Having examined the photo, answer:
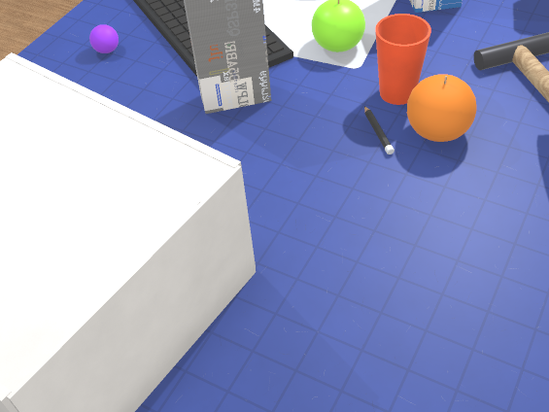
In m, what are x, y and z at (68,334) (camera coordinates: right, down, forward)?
(-0.151, 0.094, 0.522)

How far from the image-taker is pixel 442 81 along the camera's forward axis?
81.3 centimetres

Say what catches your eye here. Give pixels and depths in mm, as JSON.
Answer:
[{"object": "ball", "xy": [104, 39], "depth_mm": 983}, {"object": "box", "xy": [227, 37], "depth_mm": 835}, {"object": "cup", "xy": [400, 58], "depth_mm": 839}, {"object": "pencil", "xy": [379, 131], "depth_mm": 859}]

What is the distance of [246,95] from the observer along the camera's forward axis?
2.971 feet

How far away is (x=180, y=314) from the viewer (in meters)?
0.644

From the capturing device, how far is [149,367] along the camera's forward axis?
637 mm

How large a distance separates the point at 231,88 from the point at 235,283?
288mm

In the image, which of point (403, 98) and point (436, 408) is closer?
point (436, 408)

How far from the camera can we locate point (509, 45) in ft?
3.039

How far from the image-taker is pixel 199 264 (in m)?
0.636

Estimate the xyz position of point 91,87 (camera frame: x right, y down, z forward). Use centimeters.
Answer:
(-24.8, -16.0, 96.3)

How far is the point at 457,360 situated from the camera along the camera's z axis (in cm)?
66.1

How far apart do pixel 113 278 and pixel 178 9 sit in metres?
0.605

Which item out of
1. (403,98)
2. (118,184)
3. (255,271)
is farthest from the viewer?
(403,98)

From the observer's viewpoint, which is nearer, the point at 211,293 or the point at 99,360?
the point at 99,360

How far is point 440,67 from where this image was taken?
0.946 meters

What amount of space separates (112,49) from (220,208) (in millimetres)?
471

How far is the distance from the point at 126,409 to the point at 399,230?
33.7 cm
